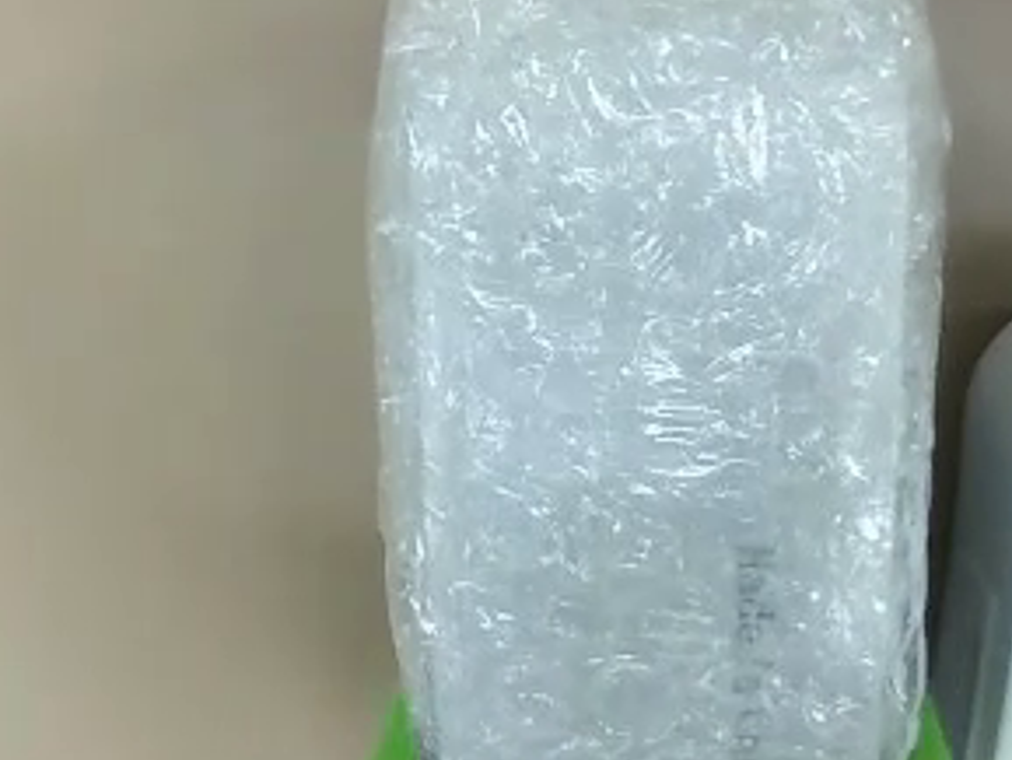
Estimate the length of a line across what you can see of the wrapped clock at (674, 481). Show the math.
True size ~ 5.3 cm
Edge pixels: (380, 469), (930, 492)
Size in pixels = sqrt((930 - 380)**2 + (492 - 469)**2) = 550 px
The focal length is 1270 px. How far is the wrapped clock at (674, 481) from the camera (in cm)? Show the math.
Distance = focal length * true size / size in pixels = 1270 * 5.3 / 550 = 12.2 cm
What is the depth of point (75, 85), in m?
0.192
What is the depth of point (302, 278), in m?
0.196
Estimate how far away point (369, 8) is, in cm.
18.5
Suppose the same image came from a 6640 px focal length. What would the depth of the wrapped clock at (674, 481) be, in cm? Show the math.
Distance = focal length * true size / size in pixels = 6640 * 5.3 / 550 = 64.0 cm
